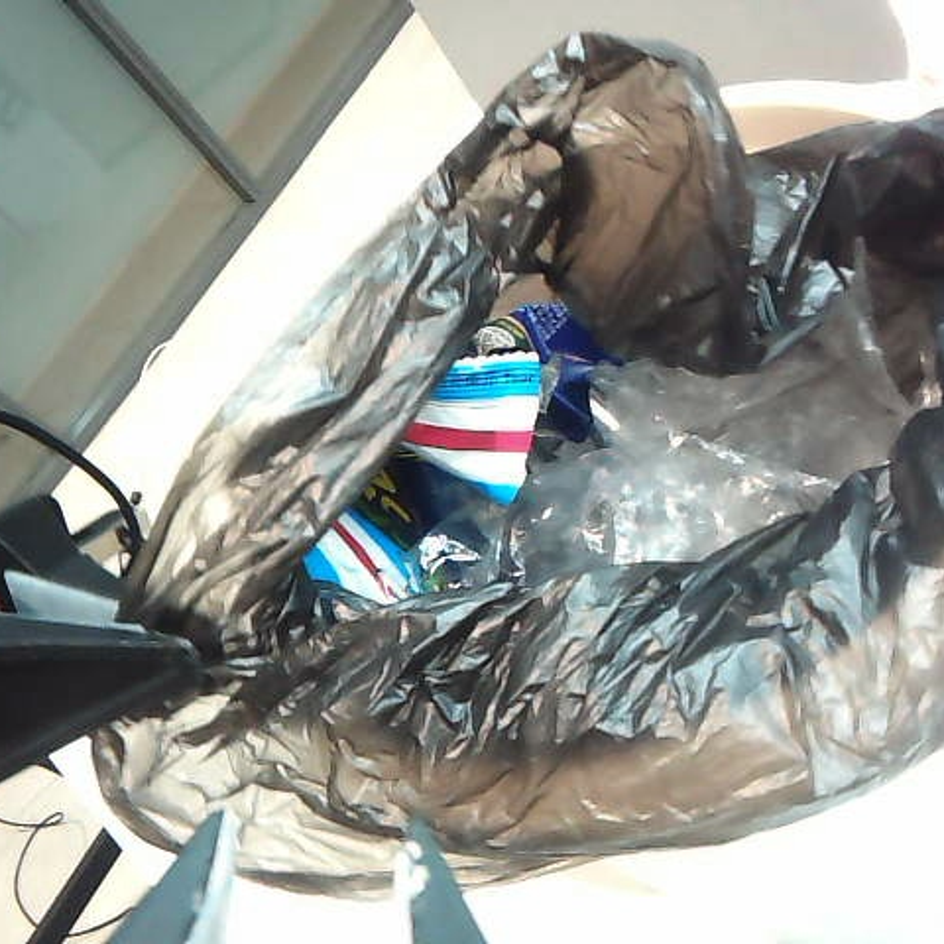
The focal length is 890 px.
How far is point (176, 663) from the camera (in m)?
0.21
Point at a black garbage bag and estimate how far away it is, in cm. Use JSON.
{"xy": [583, 708], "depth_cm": 17.0}
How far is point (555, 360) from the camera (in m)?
0.27
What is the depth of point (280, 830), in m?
0.21
